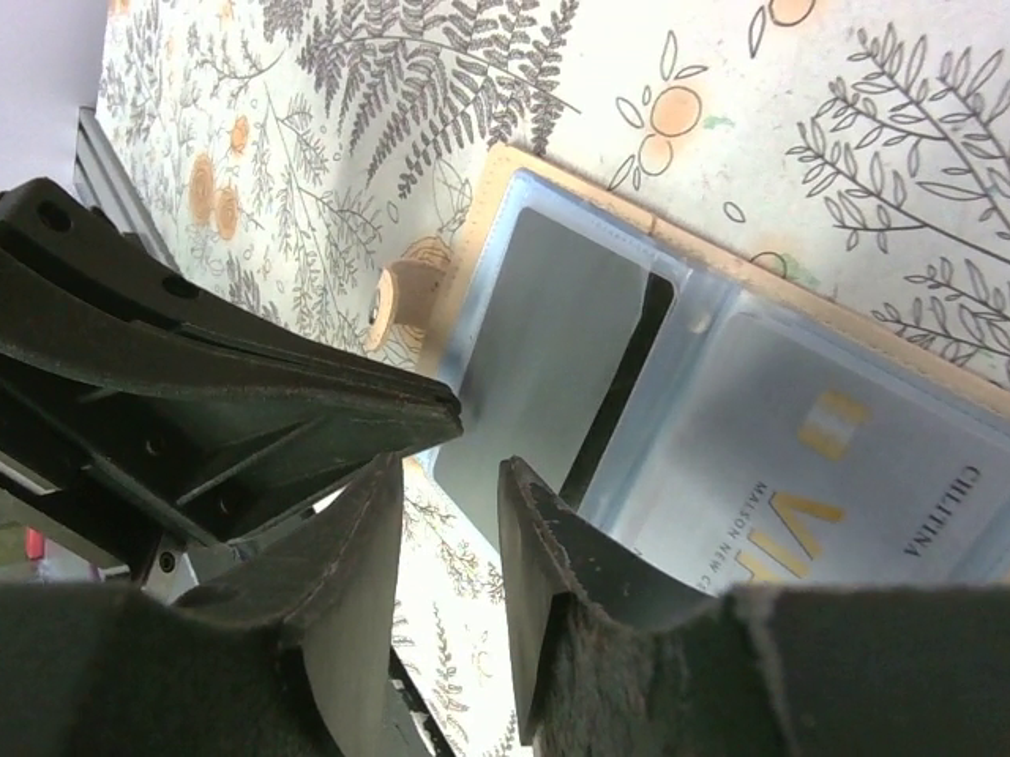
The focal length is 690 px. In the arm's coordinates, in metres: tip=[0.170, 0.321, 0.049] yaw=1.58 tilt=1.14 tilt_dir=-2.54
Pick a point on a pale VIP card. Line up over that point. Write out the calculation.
Pale VIP card: pixel (816, 480)
Going straight down, the gripper lands at: (560, 456)
Gap right in the picture ≈ 0.063 m
Gap up in the picture ≈ 0.001 m
Picture right, in the arm's axes = (cos(yaw), sin(yaw)) = (cos(1.58), sin(1.58)) = (-0.009, 1.000)
Picture up, in the arm's axes = (-sin(yaw), cos(yaw)) = (-1.000, -0.009)
Move = gap right * picture right + gap up * picture up = 0.063 * (-0.009, 1.000) + 0.001 * (-1.000, -0.009) = (-0.002, 0.063) m
New position = tip + move = (0.170, 0.321) + (-0.002, 0.063) = (0.168, 0.384) m
Length of the move = sqrt((-0.002)^2 + 0.063^2) = 0.063 m
Lined up before moving (within 0.02 m)? 0.063 >= 0.02, so no
